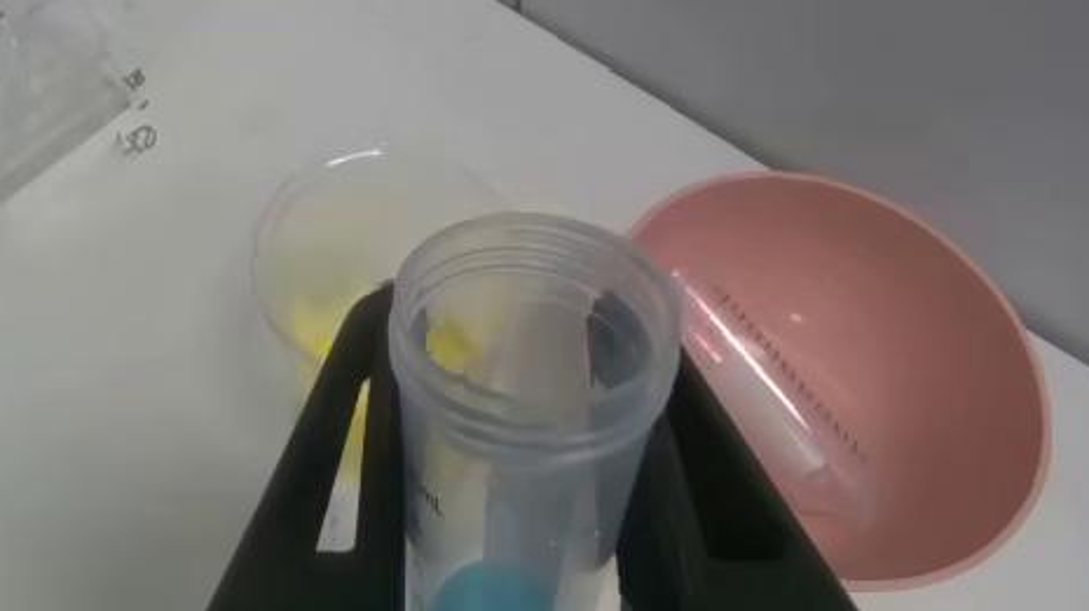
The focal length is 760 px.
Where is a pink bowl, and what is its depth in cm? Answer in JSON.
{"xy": [884, 314], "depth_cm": 29.5}
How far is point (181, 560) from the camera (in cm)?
28.4
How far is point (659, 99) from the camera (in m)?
0.39
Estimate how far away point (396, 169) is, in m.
0.36
